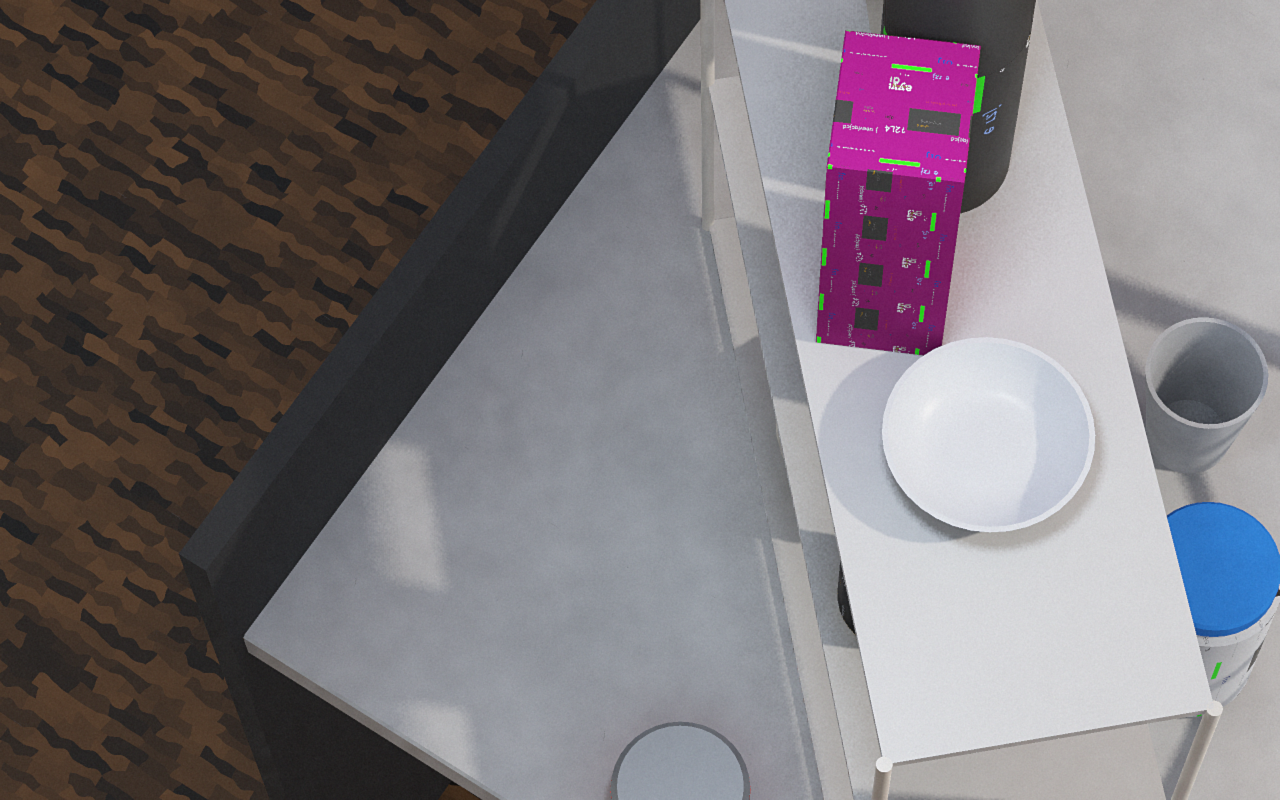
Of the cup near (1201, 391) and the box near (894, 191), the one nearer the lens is the box.
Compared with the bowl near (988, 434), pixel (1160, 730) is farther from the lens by 0.34 m.
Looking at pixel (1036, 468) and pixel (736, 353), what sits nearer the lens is pixel (1036, 468).
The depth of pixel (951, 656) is 1.82 m.
